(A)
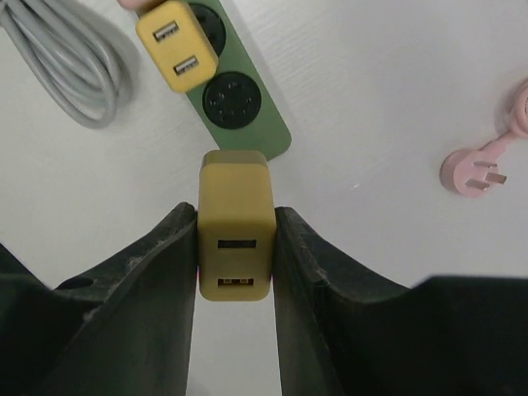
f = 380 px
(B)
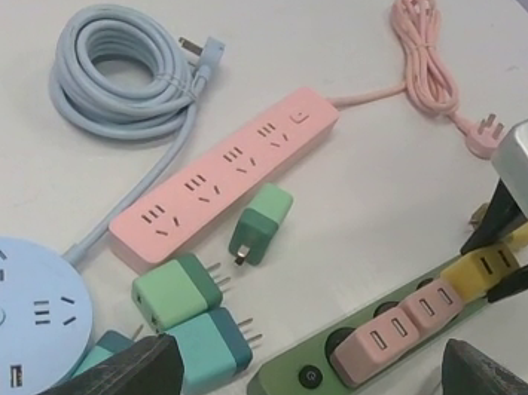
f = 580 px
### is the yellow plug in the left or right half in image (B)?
right

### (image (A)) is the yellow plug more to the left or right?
left

